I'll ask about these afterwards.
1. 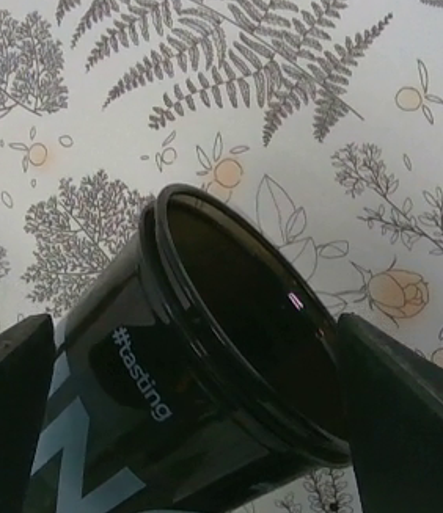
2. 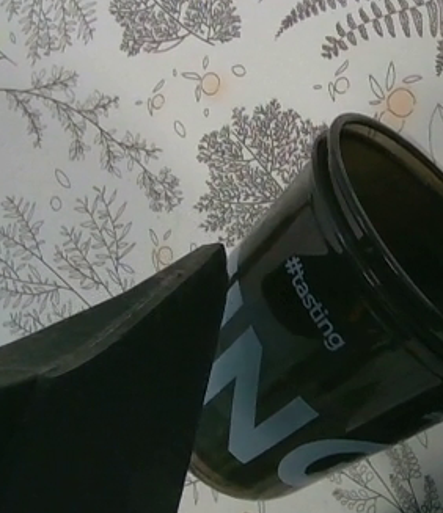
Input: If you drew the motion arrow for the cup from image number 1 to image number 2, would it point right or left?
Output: Right.
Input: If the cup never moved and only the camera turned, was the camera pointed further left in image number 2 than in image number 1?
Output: Yes.
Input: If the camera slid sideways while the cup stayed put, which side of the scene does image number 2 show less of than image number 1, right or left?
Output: Right.
